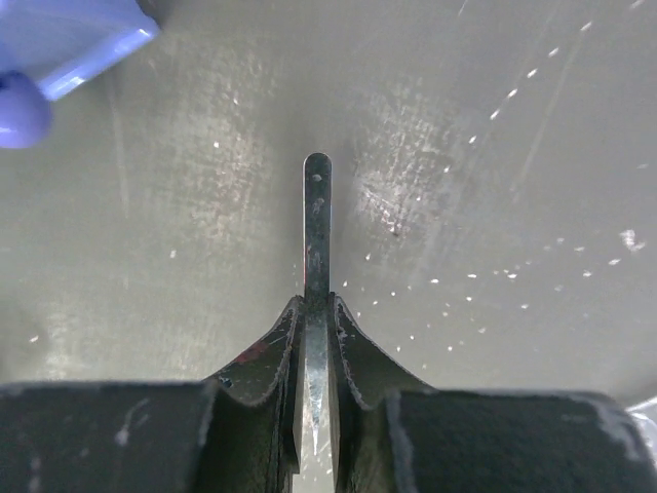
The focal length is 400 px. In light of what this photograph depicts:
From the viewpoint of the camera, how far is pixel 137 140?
0.458ft

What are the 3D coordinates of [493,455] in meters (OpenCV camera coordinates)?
(0.013, 0.016, 0.031)

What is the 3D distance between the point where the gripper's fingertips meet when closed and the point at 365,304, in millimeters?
32

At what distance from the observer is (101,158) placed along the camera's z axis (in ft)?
0.465

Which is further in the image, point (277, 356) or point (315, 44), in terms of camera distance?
point (315, 44)

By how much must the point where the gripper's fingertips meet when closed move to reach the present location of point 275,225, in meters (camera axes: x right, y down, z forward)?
(-0.017, -0.030, 0.007)

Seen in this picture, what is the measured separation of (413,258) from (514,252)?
4.2cm

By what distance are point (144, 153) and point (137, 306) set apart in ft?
0.218

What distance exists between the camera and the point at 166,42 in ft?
0.416

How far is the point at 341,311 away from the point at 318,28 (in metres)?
0.090

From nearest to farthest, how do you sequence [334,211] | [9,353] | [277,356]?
1. [277,356]
2. [334,211]
3. [9,353]

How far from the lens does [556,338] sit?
0.615 ft

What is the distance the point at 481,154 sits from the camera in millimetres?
147

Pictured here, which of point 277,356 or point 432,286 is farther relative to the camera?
point 432,286

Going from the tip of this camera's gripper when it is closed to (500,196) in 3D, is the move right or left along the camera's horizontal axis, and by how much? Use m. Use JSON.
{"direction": "right", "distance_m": 0.070}

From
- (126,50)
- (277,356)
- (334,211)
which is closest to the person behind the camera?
(277,356)

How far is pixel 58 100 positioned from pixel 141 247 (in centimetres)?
5.7

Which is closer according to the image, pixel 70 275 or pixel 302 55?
pixel 302 55

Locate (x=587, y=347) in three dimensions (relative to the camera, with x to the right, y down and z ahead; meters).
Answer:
(0.124, 0.047, 0.191)

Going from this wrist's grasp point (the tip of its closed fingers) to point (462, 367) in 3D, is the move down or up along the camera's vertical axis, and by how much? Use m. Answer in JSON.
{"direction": "down", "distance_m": 0.036}

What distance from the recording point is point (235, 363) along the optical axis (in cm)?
8.7

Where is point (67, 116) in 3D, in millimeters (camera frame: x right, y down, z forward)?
(-89, -45, 135)

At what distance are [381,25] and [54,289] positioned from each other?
161 mm

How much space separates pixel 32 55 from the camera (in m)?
0.087

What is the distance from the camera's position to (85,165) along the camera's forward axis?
14.3cm

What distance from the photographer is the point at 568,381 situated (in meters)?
0.200

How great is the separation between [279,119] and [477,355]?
0.139 meters
